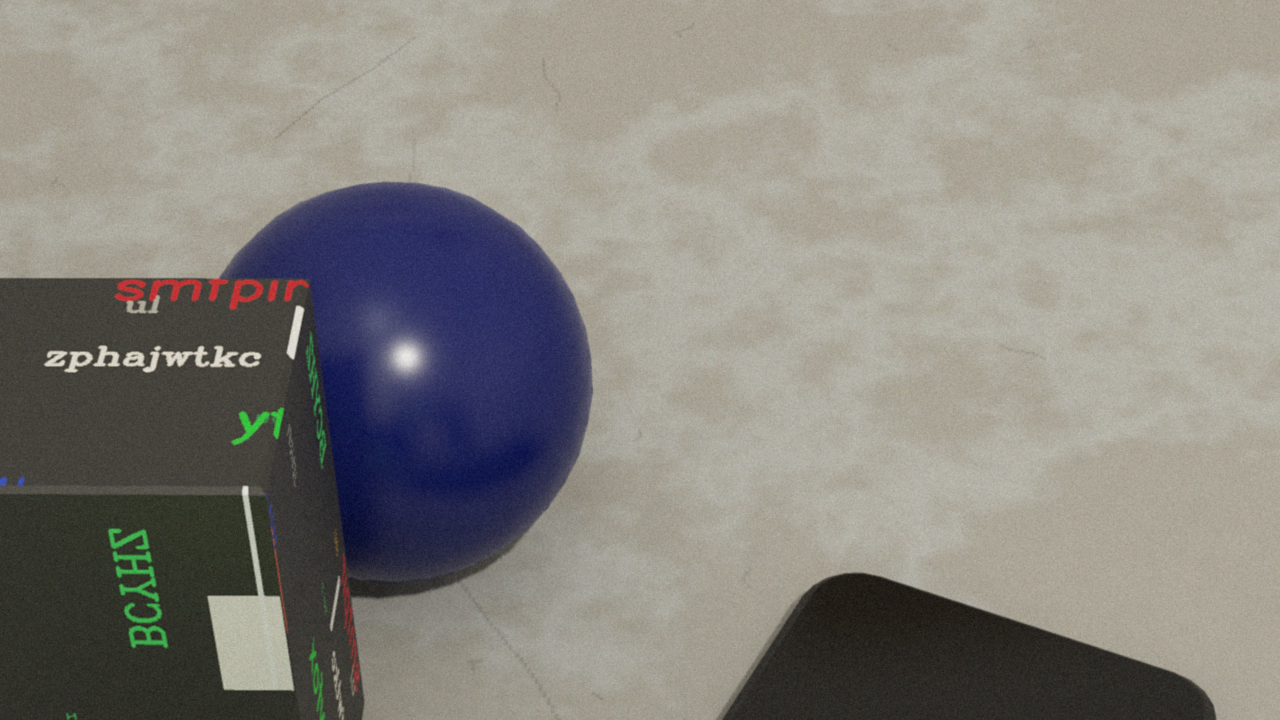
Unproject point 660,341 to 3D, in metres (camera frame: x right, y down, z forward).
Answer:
(0.004, -0.003, 0.536)

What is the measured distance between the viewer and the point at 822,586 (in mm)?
474

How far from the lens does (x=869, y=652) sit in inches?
18.19

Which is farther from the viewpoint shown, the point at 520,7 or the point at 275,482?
the point at 520,7

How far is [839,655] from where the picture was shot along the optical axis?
46.2 centimetres

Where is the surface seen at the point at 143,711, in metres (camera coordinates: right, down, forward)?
(-0.070, 0.049, 0.403)

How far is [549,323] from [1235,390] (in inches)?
5.41

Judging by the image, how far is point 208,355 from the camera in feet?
1.301

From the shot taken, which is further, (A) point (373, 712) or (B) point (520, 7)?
(B) point (520, 7)

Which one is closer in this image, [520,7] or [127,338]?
[127,338]

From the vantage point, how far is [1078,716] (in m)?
0.450

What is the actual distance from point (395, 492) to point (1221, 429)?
15.6cm

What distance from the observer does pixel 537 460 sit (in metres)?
0.460

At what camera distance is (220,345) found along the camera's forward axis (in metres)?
0.398

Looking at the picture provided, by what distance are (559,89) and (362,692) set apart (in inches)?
6.99

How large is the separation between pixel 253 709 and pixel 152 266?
175mm

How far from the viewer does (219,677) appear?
398mm
